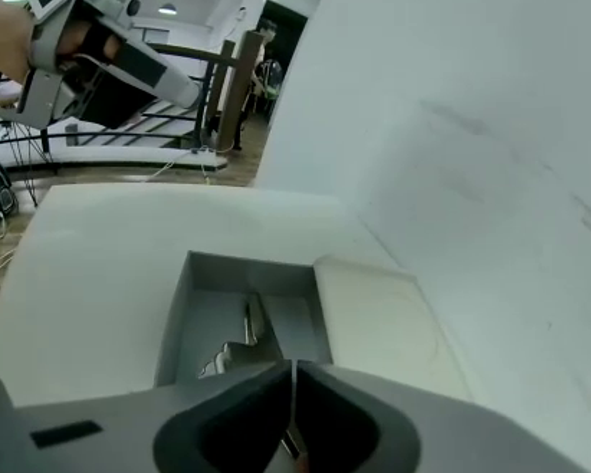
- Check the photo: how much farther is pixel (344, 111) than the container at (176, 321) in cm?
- 40.6 cm
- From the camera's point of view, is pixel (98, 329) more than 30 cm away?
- No
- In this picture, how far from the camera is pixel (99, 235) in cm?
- 23.0 cm
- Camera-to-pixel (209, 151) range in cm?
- 216.3 cm
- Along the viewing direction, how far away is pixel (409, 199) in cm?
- 41.0 cm
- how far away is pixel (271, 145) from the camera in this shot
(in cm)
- 95.4 cm
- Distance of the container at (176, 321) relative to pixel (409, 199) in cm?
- 43.8 cm
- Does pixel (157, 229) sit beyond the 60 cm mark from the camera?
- No
